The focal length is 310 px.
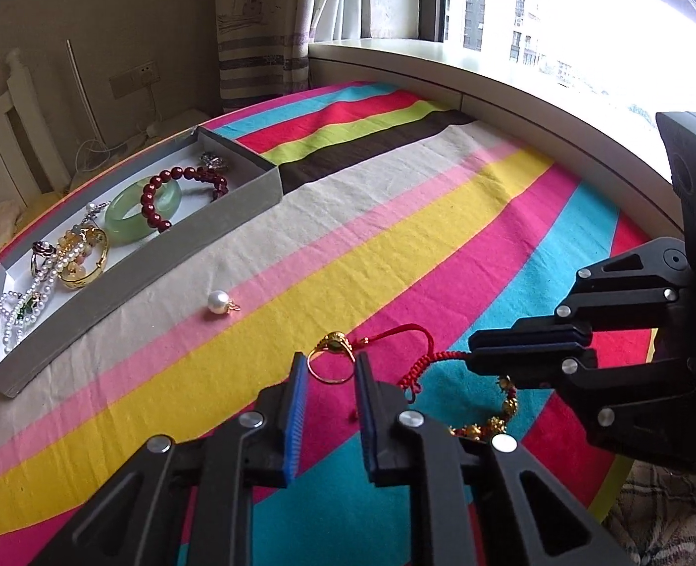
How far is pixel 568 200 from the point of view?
25.7cm

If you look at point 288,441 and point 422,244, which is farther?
point 422,244

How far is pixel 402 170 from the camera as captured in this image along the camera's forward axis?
269 millimetres

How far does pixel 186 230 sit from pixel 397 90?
0.440 m

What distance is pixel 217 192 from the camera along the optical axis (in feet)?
0.738

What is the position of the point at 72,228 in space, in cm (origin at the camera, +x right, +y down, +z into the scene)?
(-29.0, -6.0, 22.1)

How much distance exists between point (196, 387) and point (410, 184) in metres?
0.224

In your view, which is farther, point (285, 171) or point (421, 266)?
point (285, 171)

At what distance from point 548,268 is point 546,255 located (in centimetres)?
1.4

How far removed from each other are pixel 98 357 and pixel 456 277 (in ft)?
0.789

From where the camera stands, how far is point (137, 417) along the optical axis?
0.410 ft

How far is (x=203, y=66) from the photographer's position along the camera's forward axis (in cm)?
80.5

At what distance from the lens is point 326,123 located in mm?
331

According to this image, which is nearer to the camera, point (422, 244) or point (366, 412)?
point (366, 412)

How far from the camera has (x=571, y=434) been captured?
0.394 feet

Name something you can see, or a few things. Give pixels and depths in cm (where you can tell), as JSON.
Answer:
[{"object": "single white pearl pendant", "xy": [218, 303], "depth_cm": 16.2}, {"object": "pale green jade bangle", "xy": [135, 214]}, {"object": "dark-stoned ring", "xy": [43, 251]}, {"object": "gold ring", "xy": [330, 363]}, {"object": "bed cover", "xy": [432, 239], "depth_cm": 21.0}, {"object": "dark red bead bracelet", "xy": [174, 184]}]

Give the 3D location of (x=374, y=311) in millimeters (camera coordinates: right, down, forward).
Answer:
(15, 16, 172)

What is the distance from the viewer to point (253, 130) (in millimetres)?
339
